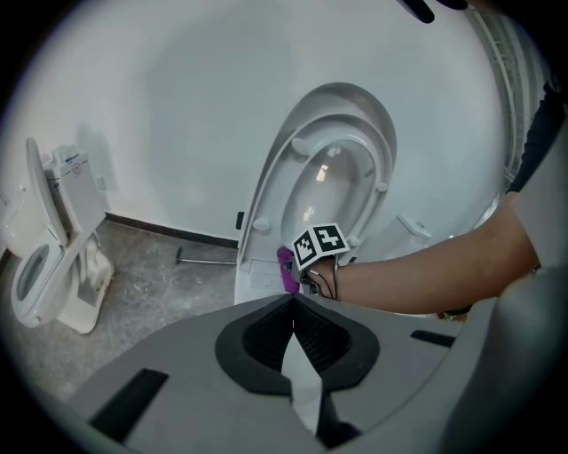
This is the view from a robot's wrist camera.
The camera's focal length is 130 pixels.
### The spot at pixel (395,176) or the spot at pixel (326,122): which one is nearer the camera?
the spot at pixel (326,122)

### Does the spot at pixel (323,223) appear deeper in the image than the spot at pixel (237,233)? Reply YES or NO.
NO

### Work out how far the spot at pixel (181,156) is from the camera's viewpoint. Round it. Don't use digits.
fifty-one centimetres

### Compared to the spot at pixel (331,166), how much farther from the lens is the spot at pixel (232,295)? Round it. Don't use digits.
thirty-nine centimetres

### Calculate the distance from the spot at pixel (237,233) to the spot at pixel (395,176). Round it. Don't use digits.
one hundred ten centimetres

